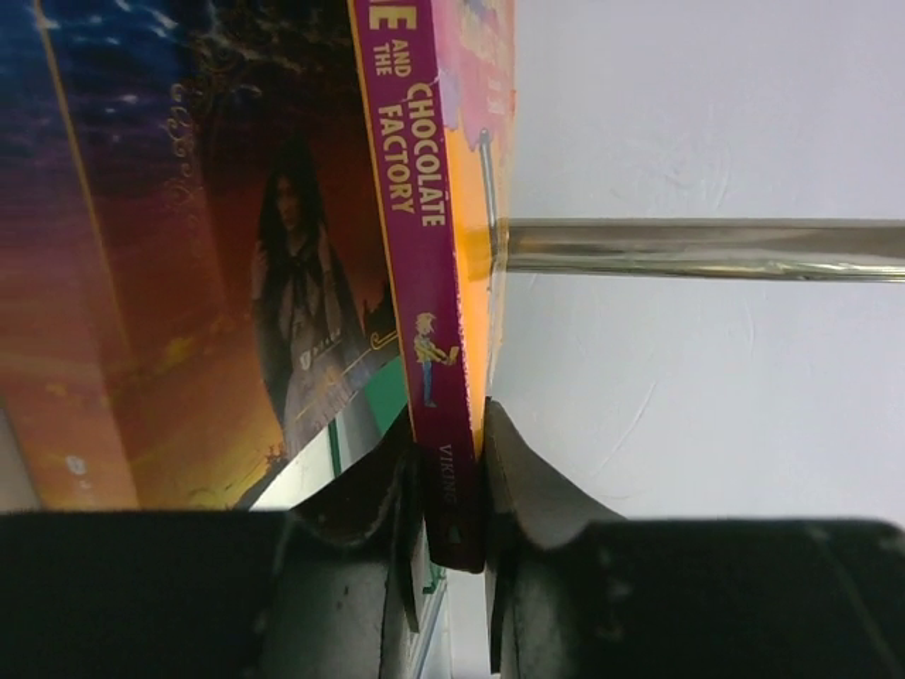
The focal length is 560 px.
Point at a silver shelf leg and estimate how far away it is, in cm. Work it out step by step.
Location: (702, 248)
Opposite edges: (705, 276), (706, 220)
Size in pixels = √((706 - 705)² + (276 - 220)²) = 56 px
True size ≈ 2.4 cm
Distance from the camera = focal length × true size / size in pixels = 560 × 2.4 / 56 = 24.0 cm
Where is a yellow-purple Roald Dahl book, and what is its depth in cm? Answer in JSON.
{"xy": [434, 57], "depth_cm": 7.8}
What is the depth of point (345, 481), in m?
0.090
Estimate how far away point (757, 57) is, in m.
0.528
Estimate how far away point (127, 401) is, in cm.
9.8
